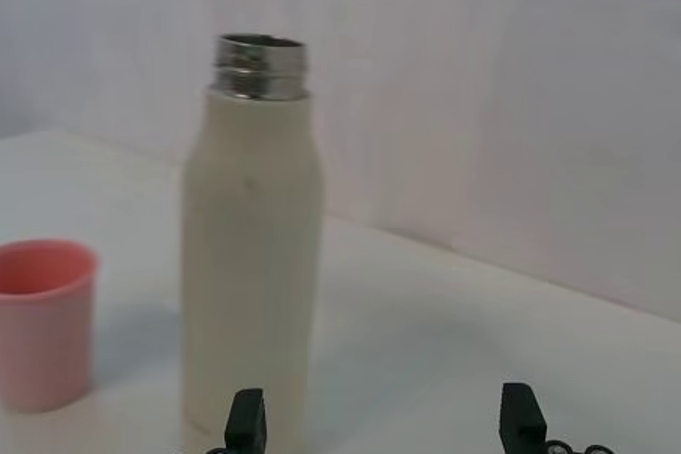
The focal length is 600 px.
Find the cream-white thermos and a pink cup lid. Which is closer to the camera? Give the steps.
Cream-white thermos: pixel (252, 257), depth ≈ 25.9 cm
Pink cup lid: pixel (32, 319), depth ≈ 31.0 cm
Comparison: 25.9 < 31.0
Closer: cream-white thermos
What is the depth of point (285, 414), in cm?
30.7
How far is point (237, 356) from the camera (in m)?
0.28
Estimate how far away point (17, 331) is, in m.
0.31
